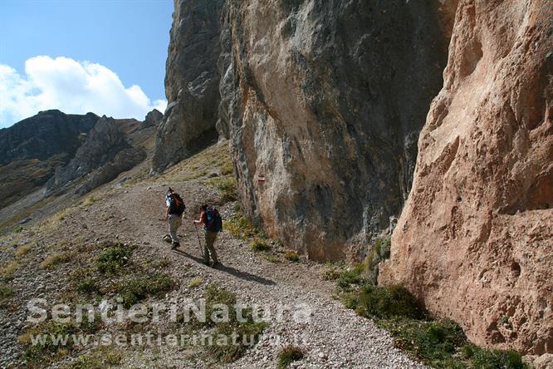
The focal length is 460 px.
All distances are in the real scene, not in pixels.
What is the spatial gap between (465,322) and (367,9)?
10596 mm

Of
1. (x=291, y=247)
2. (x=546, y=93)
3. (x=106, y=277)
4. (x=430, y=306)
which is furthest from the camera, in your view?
(x=291, y=247)

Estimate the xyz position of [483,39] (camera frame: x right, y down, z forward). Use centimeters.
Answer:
(490, -343, 1084)

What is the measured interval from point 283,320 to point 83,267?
9.27 metres

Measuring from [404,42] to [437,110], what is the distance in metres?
3.50

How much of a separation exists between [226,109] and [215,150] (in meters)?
6.44

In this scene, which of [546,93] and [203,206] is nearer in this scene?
[546,93]

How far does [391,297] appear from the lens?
39.6ft

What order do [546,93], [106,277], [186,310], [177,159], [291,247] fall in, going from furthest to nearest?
1. [177,159]
2. [291,247]
3. [106,277]
4. [186,310]
5. [546,93]

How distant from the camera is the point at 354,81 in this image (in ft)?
52.5

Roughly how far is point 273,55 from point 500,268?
45.4 ft

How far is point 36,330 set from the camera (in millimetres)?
13297

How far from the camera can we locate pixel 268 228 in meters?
21.4

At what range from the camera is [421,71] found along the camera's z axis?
14414 mm

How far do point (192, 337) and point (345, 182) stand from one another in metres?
8.06

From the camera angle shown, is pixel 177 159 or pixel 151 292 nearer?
pixel 151 292

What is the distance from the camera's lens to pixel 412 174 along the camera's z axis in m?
14.3

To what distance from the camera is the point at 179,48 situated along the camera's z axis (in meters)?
66.1

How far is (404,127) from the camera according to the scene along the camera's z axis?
14648 mm

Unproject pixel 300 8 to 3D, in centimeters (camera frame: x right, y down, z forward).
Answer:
(98, -700, 1825)

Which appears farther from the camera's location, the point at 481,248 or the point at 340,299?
the point at 340,299

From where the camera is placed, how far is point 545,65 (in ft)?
27.3

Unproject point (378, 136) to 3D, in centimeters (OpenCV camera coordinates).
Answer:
(343, -161, 1546)
